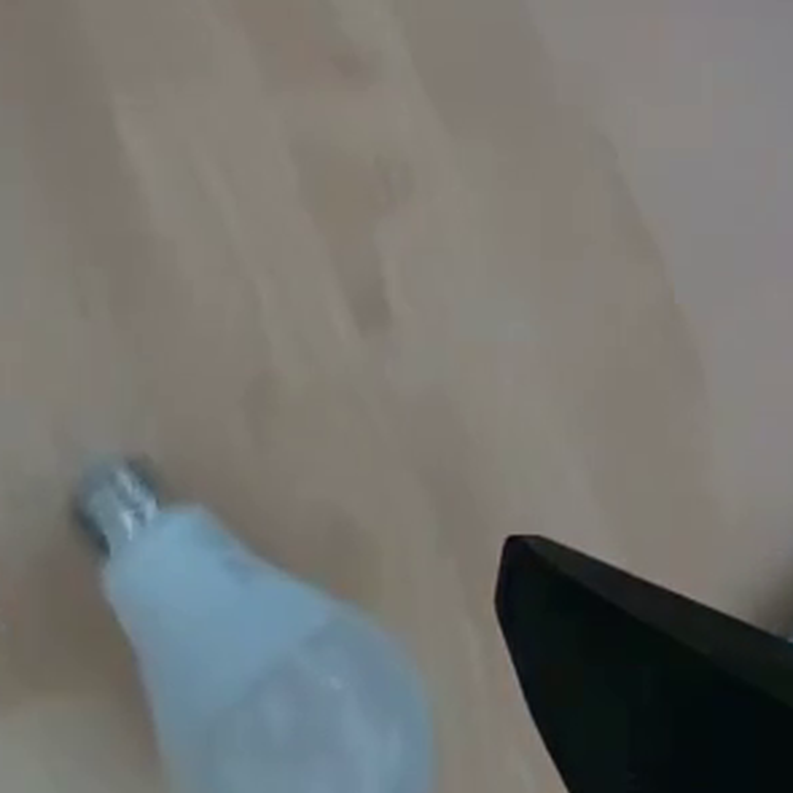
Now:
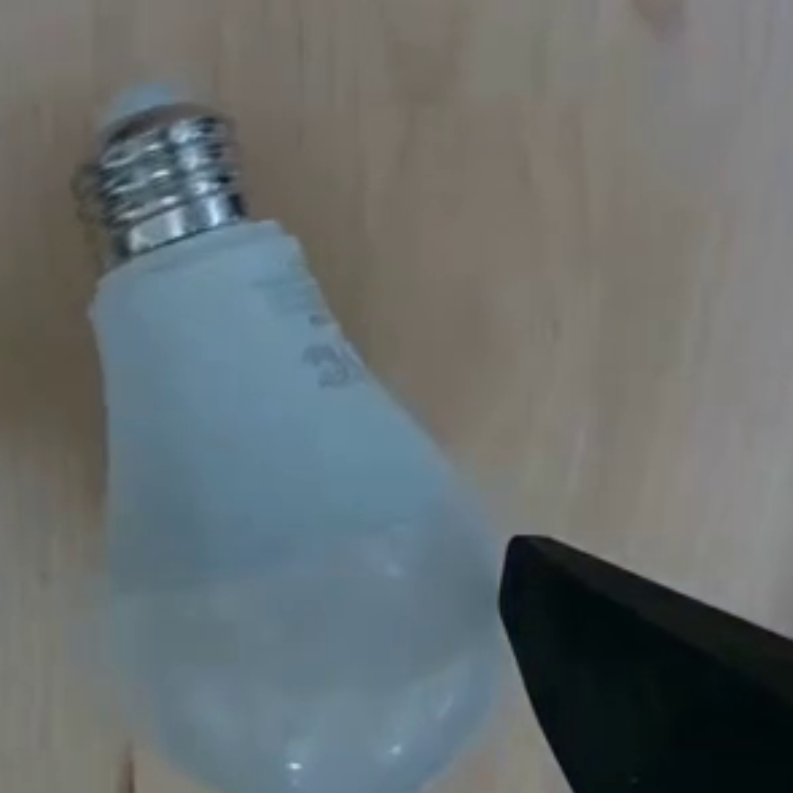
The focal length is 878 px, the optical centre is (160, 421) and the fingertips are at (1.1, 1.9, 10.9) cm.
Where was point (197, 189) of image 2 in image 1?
[137, 499]
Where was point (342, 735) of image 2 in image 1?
[335, 791]
